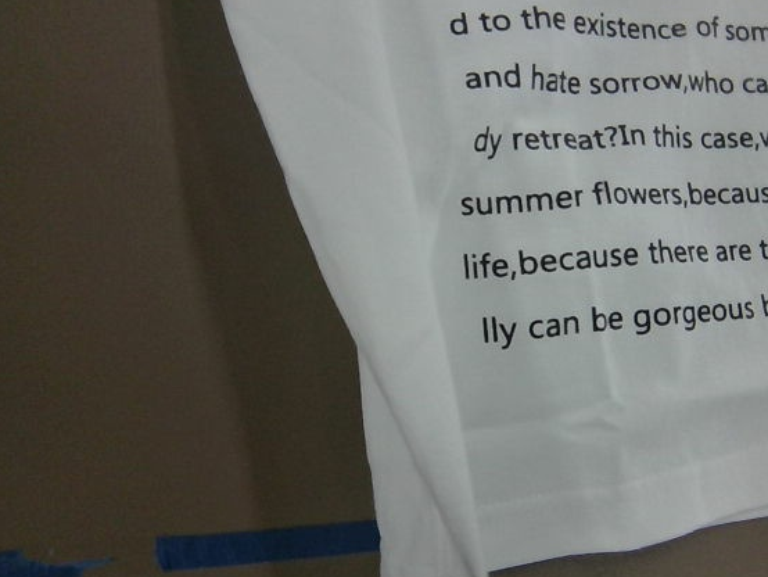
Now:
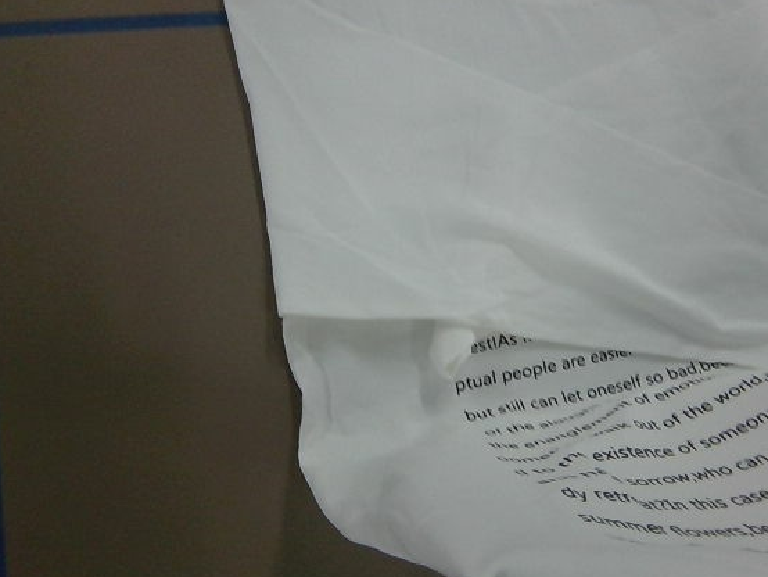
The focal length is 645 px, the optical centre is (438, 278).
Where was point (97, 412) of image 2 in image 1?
out of view
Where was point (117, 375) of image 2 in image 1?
out of view
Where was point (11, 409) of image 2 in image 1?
out of view
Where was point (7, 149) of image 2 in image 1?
out of view
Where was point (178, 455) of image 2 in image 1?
out of view
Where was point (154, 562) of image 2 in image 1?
out of view
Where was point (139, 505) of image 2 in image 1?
out of view
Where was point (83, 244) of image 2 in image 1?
out of view
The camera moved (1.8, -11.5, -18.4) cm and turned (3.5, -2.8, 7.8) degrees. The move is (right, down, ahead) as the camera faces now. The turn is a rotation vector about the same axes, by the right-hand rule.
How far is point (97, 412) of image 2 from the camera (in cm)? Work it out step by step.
Match in image 1: out of view, so can't triangulate
Estimated depth ≈ 37.2 cm
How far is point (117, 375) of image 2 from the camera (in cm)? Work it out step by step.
Match in image 1: out of view, so can't triangulate
Estimated depth ≈ 37.6 cm
